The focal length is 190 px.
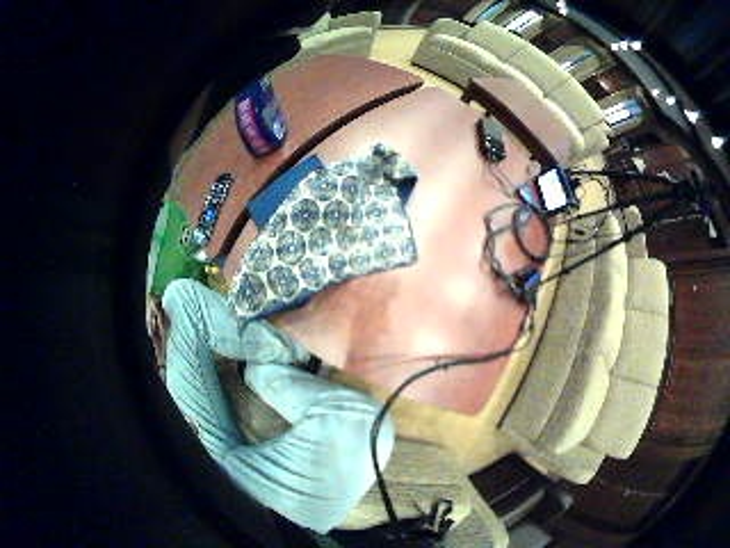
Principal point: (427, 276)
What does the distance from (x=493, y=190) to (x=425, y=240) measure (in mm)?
225

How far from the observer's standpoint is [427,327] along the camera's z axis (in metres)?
0.316

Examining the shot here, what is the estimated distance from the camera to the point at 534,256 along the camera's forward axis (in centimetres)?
40.8

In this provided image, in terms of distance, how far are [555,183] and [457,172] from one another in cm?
29.5

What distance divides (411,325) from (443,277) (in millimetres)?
101

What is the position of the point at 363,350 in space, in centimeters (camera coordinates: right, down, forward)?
(-10.5, 12.1, 27.8)

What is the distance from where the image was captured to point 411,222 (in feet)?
1.059

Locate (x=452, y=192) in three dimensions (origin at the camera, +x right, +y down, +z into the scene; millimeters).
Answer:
(51, -172, 359)

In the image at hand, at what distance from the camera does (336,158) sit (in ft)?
0.939

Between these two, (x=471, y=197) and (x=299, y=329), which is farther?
(x=471, y=197)

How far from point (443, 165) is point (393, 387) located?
1.478ft

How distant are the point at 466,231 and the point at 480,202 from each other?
8.6 centimetres

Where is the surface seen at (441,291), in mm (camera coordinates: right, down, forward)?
(24, 26, 330)

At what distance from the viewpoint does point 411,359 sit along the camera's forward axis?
0.990 feet

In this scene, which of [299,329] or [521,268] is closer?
[299,329]

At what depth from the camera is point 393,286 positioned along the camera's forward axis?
0.305 metres

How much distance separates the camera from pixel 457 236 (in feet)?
1.156

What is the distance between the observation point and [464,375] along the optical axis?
0.330 metres

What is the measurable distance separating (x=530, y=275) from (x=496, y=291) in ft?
0.311

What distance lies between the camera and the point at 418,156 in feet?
1.125
